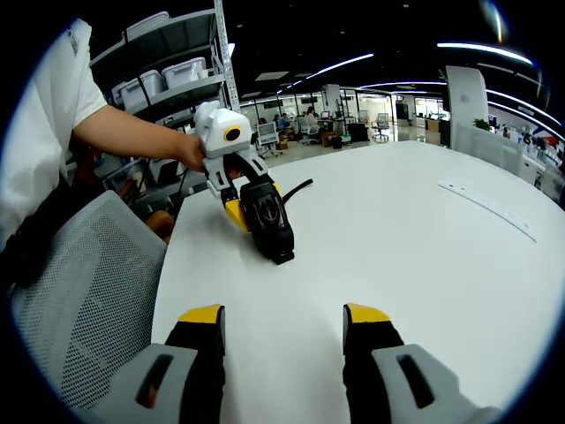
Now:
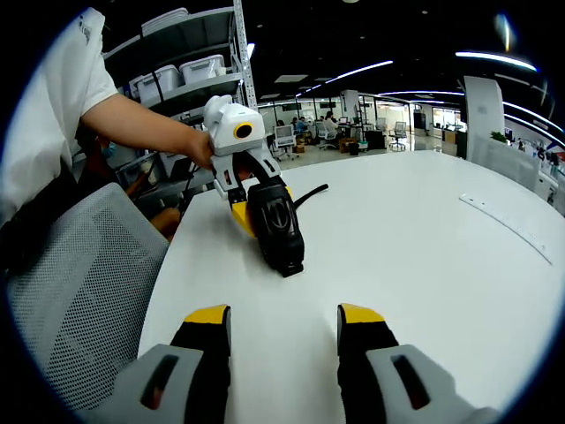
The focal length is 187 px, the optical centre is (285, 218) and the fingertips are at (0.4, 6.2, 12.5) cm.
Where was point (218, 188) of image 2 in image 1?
[211, 188]
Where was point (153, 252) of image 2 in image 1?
[152, 254]
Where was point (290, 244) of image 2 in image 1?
[281, 234]
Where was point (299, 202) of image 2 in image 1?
[287, 197]
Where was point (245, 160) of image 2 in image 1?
[235, 160]
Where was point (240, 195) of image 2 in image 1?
[232, 194]
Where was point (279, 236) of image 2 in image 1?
[270, 228]
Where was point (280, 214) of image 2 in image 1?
[270, 208]
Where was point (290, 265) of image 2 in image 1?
[282, 254]
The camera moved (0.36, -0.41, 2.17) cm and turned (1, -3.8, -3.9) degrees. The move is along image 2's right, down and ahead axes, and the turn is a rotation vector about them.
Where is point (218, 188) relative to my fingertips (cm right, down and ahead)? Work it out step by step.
Same point in image 1: (211, 188)
Lens distortion: small
With the camera's turn undone = (211, 188) rotated by (-1, 3.8, 3.9) degrees = (227, 188)
Disparity in x = 227 - 218 = 9 px, too small to triangulate
Estimated depth ≈ 24.9 cm
Right of the camera ≈ -9.4 cm
Down from the camera ≈ -4.2 cm
Offset = (right, down, depth) - fingertips = (-9.4, -4.2, 24.9) - (0.4, 6.2, 12.5) = (-9.8, -10.4, 12.4) cm
Between the fingers? no
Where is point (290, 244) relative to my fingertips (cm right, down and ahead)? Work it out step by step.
Same point in image 1: (281, 234)
Lens distortion: small
With the camera's turn undone = (281, 234) rotated by (-1, 3.8, 3.9) degrees = (292, 237)
Disparity in y = 237 - 244 = -7 px, too small to triangulate
Estimated depth ≈ 18.8 cm
Right of the camera = (x - centre x) × depth / focal length = (290 - 285) × 18.8 / 187 = 0.5 cm
Down from the camera = (y - centre y) × depth / focal length = (244 - 218) × 18.8 / 187 = 2.6 cm
Offset = (right, down, depth) - fingertips = (0.5, 2.6, 18.8) - (0.4, 6.2, 12.5) = (0.1, -3.6, 6.3) cm
Between the fingers? no
